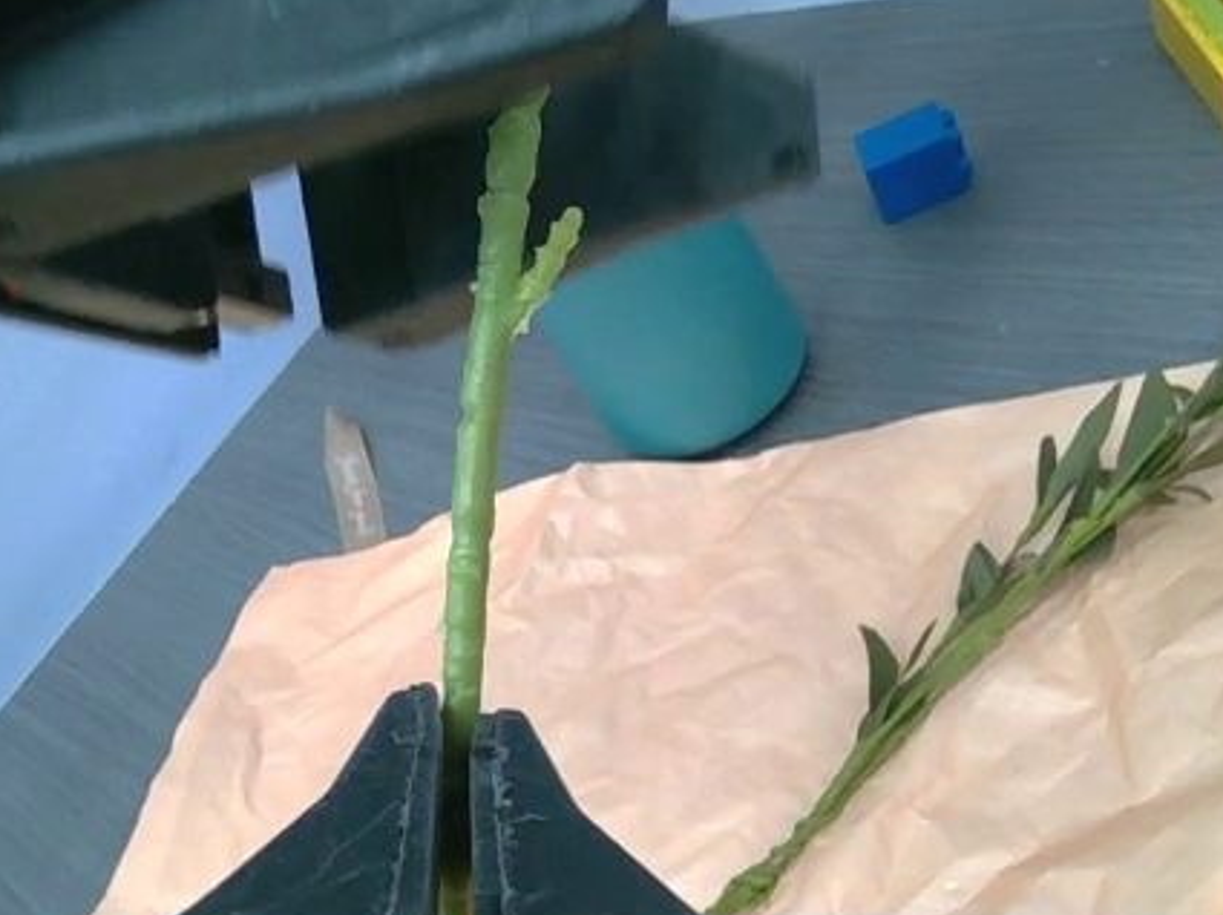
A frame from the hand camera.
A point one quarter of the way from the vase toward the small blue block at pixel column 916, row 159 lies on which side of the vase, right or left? Right
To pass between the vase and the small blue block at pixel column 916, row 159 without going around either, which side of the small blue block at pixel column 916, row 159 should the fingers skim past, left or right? Left
